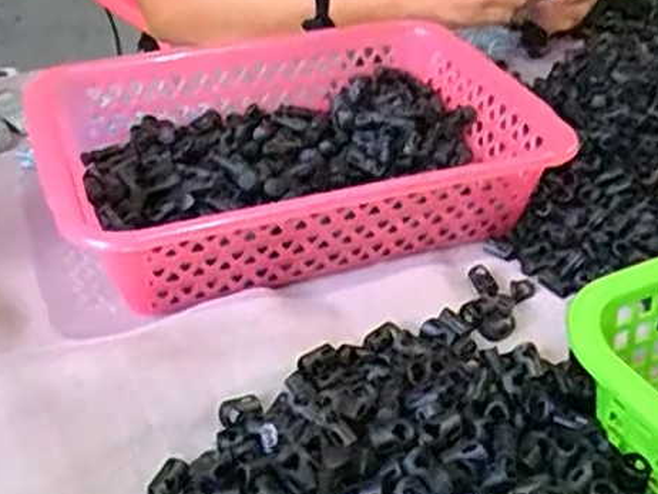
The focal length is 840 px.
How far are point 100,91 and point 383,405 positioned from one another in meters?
0.314

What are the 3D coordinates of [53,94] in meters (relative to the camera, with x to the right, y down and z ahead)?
(-0.176, -0.098, 0.535)

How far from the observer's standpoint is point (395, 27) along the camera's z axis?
635 millimetres

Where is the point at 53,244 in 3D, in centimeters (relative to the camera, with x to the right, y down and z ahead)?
(-17.0, -0.2, 51.4)

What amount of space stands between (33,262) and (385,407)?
0.825 feet

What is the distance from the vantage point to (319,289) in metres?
0.499

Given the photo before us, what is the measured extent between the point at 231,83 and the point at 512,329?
0.282 m

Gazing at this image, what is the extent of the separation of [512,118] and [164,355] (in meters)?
0.286

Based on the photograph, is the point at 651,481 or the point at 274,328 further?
the point at 274,328

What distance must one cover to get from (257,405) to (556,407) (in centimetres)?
14.1

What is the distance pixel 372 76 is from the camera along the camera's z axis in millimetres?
651

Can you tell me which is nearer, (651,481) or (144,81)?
(651,481)

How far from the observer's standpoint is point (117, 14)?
3.749 ft

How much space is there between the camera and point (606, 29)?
832 millimetres

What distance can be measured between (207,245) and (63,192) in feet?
0.263

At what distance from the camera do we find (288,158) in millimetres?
557

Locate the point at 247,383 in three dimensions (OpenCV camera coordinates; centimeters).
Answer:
(-4.1, 6.8, 41.2)

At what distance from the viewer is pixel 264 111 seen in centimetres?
61.4

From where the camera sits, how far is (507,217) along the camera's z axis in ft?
1.750

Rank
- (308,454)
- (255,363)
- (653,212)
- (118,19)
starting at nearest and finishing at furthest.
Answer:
(308,454), (255,363), (653,212), (118,19)

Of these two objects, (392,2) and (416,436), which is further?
(392,2)

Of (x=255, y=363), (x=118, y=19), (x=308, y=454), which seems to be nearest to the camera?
(x=308, y=454)

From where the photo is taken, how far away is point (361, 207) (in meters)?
0.468
